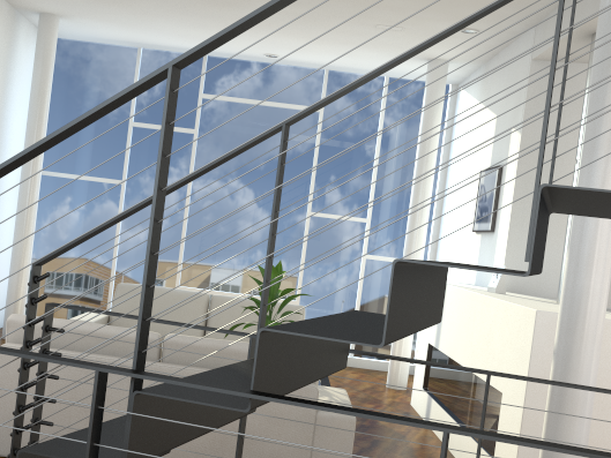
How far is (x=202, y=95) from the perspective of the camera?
845cm

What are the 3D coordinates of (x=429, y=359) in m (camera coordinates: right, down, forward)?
(0.77, 0.82, 6.44)

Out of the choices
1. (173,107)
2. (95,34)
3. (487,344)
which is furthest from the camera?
(95,34)

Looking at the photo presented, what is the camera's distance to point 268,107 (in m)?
8.50

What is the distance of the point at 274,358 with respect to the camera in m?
2.12

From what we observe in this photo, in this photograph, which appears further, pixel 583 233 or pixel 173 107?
pixel 583 233

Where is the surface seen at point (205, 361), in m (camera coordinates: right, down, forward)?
(-0.40, 0.53, 4.06)

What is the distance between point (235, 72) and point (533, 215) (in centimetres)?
681

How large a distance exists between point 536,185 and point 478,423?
3.14m

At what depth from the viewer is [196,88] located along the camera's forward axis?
8.47m

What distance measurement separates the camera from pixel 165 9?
681 centimetres

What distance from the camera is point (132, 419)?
2051mm

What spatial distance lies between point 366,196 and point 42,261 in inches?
221

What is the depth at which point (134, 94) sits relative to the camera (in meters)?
2.10

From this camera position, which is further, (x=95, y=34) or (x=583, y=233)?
(x=95, y=34)

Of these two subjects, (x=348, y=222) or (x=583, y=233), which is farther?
(x=348, y=222)

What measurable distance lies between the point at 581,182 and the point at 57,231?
5825 millimetres

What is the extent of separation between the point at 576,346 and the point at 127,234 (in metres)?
5.60

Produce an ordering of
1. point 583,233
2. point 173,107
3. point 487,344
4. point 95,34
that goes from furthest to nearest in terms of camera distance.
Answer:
point 95,34
point 487,344
point 583,233
point 173,107

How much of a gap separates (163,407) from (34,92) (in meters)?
5.61

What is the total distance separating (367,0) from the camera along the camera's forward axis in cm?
594

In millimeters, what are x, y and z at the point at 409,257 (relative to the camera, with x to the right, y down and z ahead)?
(748, 211, 7480)

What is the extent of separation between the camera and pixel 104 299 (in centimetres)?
844
